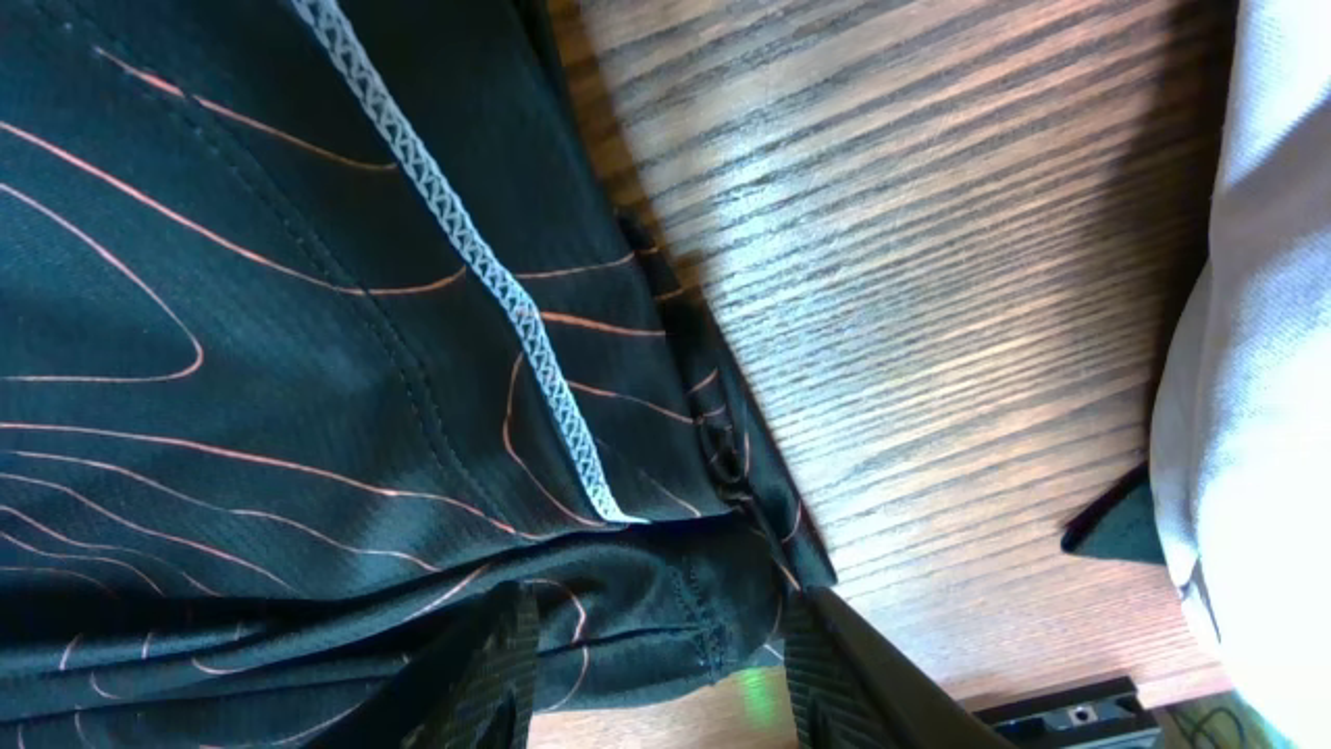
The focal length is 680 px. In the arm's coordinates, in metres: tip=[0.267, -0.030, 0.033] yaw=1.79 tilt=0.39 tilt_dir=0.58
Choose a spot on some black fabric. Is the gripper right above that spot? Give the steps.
Black fabric: at (283, 485)
Spot straight below the gripper: (638, 483)
Error right in the picture ≈ -0.058 m
Error up in the picture ≈ 0.000 m
Picture right, in the arm's axes = (cos(yaw), sin(yaw)) = (cos(1.79), sin(1.79)) = (-0.217, 0.976)
Picture up, in the arm's axes = (-sin(yaw), cos(yaw)) = (-0.976, -0.217)
Move = error right × picture right + error up × picture up = -0.058 × (-0.217, 0.976) + 0.000 × (-0.976, -0.217) = (0.013, -0.057) m
Target = tip + move = (0.267, -0.030) + (0.013, -0.057) = (0.280, -0.087) m
Distance to move = √(0.013² + (-0.057)²) = 0.058 m
Lined up (within 0.02 m)? 0.058 ≥ 0.02, so no
